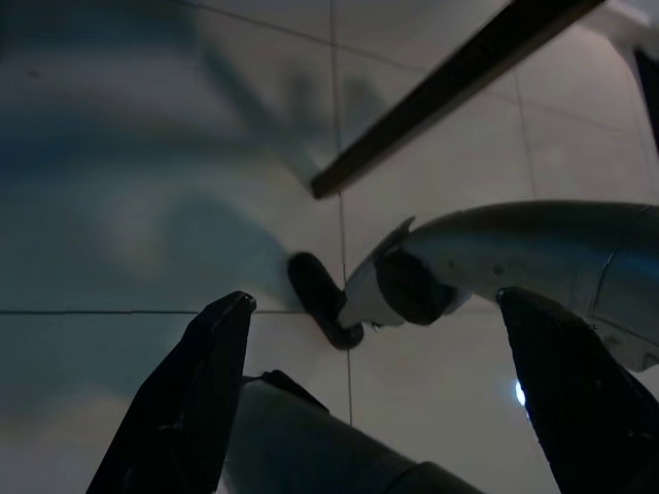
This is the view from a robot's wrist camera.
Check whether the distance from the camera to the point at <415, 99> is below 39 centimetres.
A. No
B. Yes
A
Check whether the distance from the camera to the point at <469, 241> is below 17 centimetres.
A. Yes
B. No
B
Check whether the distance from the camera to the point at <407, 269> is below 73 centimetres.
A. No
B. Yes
B
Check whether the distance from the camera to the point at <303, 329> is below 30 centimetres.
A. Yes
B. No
B
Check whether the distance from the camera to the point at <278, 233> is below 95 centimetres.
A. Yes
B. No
A
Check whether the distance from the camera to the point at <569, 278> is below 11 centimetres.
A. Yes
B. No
B
